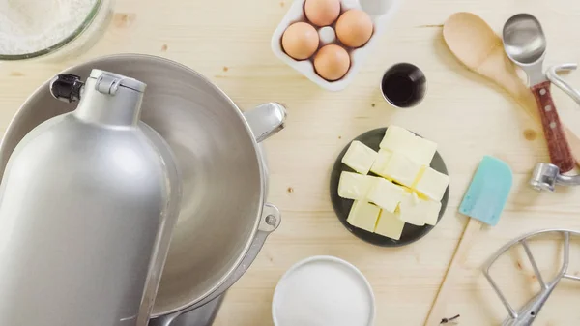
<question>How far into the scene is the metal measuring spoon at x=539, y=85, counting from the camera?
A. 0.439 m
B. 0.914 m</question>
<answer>B.</answer>
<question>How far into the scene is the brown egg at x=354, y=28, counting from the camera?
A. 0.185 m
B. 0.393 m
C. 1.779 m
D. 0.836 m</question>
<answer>D.</answer>
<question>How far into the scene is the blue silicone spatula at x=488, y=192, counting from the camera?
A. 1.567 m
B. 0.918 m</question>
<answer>B.</answer>
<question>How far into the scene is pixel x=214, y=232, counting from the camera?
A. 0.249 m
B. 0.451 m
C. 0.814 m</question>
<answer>C.</answer>
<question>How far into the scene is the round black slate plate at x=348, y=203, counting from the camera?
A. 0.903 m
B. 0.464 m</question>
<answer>A.</answer>
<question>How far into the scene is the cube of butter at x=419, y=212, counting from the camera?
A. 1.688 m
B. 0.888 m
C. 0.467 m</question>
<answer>B.</answer>
